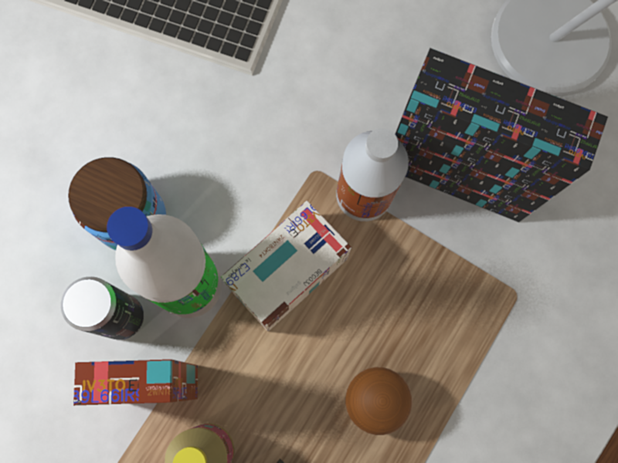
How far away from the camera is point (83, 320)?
655 millimetres

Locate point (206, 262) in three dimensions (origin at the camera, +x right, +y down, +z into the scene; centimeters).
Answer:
(-9.9, 3.0, 66.2)

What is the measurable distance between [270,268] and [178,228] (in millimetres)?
153

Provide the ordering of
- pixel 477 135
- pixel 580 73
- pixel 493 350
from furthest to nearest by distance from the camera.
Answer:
pixel 580 73 → pixel 493 350 → pixel 477 135

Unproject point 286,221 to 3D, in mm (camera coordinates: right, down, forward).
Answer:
(-25, -11, 743)

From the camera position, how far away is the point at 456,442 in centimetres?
76.6

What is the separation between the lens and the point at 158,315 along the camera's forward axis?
791mm

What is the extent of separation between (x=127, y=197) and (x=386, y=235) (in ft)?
0.99

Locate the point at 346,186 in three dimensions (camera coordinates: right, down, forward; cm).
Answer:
(4.0, -4.8, 73.0)

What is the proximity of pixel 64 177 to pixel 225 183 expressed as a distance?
0.19 metres

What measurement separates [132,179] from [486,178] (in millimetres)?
374

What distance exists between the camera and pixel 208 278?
685mm

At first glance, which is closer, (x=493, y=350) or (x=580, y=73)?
(x=493, y=350)

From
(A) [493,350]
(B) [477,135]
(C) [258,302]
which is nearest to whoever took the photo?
(B) [477,135]

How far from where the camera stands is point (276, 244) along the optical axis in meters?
0.74

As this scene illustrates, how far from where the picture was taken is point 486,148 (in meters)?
0.67

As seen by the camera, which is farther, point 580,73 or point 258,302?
point 580,73

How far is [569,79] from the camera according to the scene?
847mm

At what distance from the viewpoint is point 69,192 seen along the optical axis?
0.71 meters

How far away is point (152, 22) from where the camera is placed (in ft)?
2.80

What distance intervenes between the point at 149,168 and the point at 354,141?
0.27 meters

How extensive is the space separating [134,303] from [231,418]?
16.7cm
